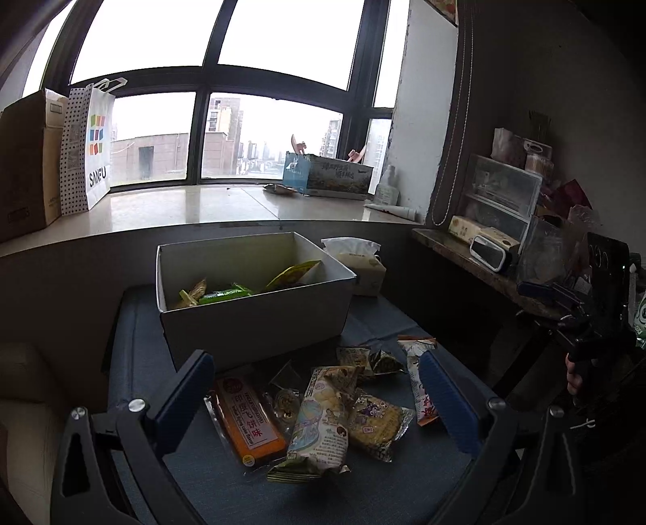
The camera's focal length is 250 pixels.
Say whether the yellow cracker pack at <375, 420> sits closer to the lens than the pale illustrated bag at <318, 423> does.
no
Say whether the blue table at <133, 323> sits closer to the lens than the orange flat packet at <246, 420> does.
no
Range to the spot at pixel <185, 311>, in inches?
~9.8 inches
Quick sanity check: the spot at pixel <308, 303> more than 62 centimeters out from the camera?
no
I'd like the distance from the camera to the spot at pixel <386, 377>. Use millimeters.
~364 millimeters
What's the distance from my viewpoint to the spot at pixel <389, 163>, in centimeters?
~93.6 centimeters
